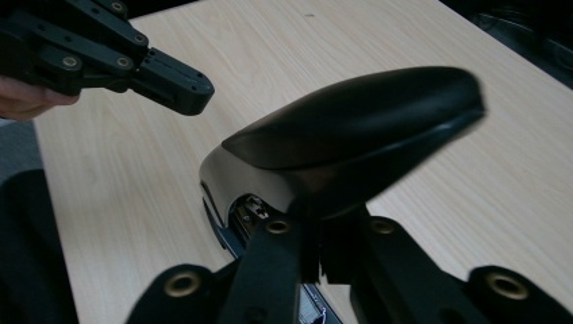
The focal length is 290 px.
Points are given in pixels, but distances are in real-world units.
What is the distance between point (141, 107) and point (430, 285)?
1.152 ft

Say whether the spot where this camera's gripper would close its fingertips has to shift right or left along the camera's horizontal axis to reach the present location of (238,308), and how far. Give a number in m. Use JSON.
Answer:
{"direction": "left", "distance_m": 0.017}

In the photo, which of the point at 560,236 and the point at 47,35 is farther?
the point at 560,236

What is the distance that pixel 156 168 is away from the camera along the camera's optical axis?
0.294 meters

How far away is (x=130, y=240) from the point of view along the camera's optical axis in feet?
0.837

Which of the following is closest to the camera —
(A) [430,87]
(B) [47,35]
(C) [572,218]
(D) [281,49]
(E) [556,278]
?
(A) [430,87]

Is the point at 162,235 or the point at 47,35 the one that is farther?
the point at 162,235

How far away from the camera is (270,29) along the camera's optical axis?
1.385ft

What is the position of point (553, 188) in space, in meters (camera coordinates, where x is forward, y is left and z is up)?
(0.300, -0.276, -0.026)

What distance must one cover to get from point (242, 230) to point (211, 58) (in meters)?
0.246

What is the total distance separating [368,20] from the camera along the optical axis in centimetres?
43.9

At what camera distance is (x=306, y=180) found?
0.067m

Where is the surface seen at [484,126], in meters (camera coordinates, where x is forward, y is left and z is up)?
(0.339, -0.232, 0.043)

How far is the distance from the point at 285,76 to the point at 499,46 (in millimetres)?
314

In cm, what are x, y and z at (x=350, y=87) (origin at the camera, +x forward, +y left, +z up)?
(6.4, -1.4, 1.7)

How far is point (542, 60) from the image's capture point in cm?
131.8

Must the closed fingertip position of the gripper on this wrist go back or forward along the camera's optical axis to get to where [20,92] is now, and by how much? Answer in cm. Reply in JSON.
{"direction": "forward", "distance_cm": 4.7}

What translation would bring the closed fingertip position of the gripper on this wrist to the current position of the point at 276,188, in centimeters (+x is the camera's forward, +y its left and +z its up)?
(-3.4, 1.1, 0.1)

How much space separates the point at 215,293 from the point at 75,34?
159 millimetres

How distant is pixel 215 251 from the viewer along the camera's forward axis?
0.254 m

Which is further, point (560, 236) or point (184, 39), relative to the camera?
point (184, 39)

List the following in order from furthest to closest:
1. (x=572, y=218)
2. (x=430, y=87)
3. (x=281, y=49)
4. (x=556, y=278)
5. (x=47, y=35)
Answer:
(x=281, y=49) > (x=572, y=218) > (x=556, y=278) > (x=47, y=35) > (x=430, y=87)

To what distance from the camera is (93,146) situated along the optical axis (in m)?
0.304

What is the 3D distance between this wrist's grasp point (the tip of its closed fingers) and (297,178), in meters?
0.044

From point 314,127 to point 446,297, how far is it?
0.040 m

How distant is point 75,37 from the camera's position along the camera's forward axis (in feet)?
0.488

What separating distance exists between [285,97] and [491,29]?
5.174ft
